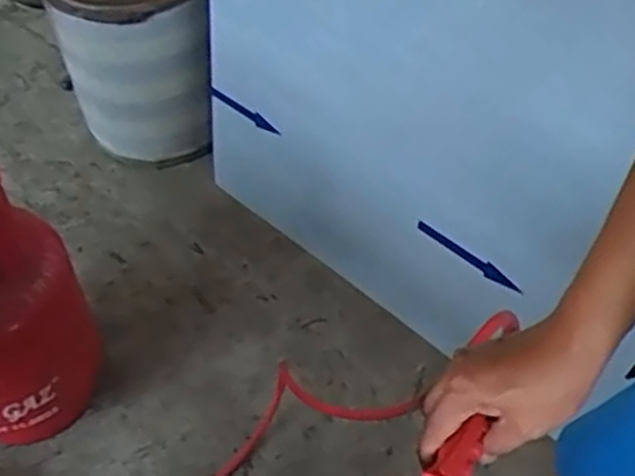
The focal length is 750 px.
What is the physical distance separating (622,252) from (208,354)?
1.13 m

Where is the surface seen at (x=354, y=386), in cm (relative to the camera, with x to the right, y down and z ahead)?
(7.3, 29.2, 150.1)

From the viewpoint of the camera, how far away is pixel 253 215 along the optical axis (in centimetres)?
171.2

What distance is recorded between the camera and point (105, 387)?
1.47 m

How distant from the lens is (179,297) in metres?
1.58

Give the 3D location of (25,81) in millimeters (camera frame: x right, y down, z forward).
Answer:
(-819, -439, 2095)

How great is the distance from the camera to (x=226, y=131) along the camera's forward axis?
1.68m

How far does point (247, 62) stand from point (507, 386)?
116.7cm

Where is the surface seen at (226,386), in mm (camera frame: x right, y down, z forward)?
(-178, 288, 1482)

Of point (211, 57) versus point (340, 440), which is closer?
point (340, 440)

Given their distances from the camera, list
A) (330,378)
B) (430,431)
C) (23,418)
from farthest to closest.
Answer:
(330,378), (23,418), (430,431)

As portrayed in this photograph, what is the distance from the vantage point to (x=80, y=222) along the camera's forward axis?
69.83 inches

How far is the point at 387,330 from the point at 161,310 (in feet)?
1.56

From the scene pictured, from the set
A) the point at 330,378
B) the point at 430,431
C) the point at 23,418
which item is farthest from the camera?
the point at 330,378

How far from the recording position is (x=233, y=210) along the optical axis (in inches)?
68.96

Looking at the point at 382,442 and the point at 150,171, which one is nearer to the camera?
the point at 382,442

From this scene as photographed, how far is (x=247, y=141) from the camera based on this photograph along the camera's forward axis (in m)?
1.64

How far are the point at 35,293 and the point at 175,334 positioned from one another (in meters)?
0.42

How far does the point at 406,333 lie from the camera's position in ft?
5.23

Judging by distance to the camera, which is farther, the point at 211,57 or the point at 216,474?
the point at 211,57

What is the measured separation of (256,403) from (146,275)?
0.39 m

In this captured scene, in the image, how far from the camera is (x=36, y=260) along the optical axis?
114.6 cm

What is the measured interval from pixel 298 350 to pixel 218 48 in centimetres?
65.7
